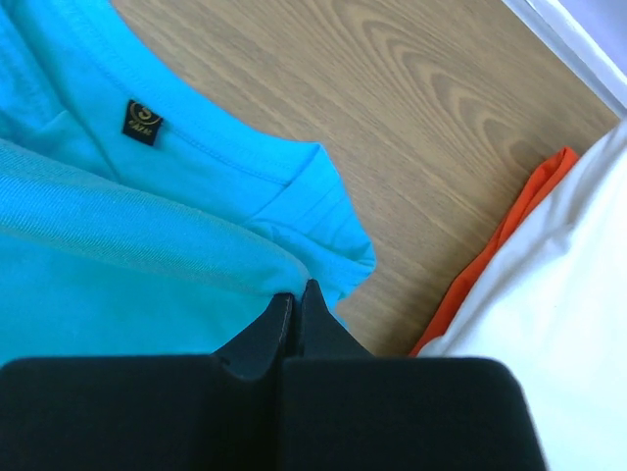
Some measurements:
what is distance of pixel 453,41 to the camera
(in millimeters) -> It's about 212 millimeters away.
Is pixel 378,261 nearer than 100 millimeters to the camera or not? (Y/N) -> N
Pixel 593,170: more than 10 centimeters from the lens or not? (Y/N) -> Y
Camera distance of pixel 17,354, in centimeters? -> Depth: 15.4 centimeters.
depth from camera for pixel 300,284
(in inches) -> About 5.5 inches.
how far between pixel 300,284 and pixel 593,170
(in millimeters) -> Best guess: 160 millimeters.
